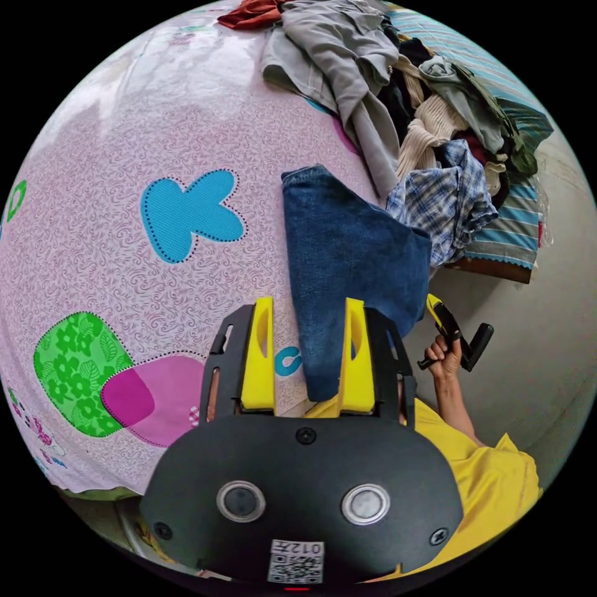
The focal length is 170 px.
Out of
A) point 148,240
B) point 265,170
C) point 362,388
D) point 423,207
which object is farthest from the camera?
point 423,207

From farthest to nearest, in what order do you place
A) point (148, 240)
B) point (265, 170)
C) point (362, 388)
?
point (265, 170) → point (148, 240) → point (362, 388)

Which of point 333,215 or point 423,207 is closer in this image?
point 333,215

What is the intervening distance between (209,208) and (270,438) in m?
0.157

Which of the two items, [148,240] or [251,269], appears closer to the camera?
[148,240]

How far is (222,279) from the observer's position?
0.143 meters

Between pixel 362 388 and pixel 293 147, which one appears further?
pixel 293 147

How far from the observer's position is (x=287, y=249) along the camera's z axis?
0.167 meters

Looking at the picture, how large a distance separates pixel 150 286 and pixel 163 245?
1.24 inches

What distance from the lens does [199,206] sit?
0.378 ft

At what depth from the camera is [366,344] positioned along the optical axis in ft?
0.282

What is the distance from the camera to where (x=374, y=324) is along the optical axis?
9.7 cm

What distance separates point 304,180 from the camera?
0.140 meters

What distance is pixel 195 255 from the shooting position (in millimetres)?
123

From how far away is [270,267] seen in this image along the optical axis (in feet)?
0.564

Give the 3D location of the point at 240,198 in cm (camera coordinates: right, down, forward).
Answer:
(-5.3, -9.4, 13.6)

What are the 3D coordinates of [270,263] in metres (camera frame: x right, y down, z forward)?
(-0.030, -0.039, 0.171)

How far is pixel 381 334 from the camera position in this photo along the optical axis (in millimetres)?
92

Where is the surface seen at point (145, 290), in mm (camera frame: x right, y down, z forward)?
(-114, -10, 99)

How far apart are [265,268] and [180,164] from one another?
0.125m

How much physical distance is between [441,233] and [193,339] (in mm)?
610

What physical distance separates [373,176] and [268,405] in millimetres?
332

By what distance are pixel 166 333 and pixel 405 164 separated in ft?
1.605
